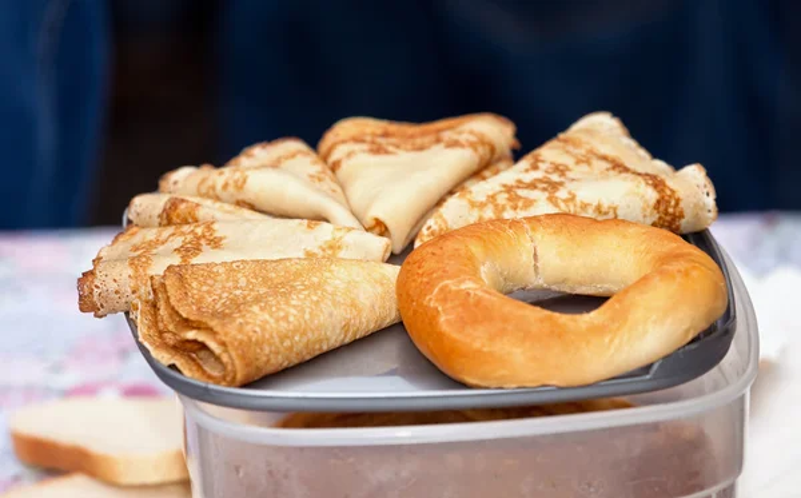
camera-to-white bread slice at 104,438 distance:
635mm.
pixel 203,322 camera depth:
461mm.
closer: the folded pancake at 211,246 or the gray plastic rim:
The gray plastic rim.
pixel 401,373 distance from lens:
459mm.
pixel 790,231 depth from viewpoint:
833mm.
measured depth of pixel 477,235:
497mm.
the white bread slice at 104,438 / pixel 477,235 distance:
227mm.
